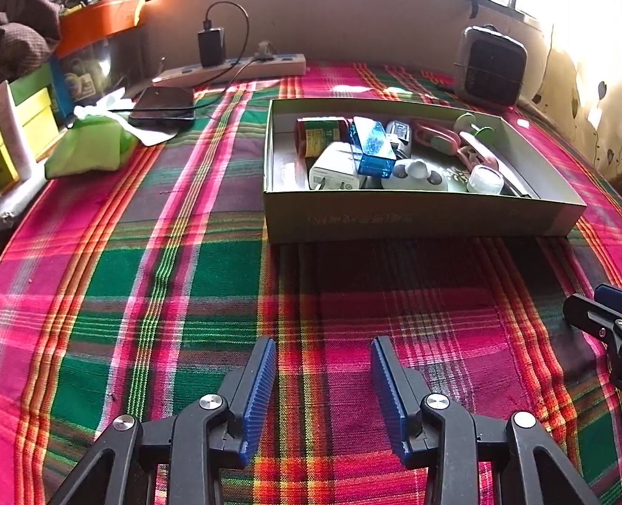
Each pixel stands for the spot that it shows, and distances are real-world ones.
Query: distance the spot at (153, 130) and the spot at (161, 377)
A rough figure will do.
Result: Around 25cm.
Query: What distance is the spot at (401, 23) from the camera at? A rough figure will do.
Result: Around 45cm.
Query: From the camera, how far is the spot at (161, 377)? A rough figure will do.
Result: Around 12cm.
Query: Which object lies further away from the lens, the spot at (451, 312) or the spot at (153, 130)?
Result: The spot at (153, 130).
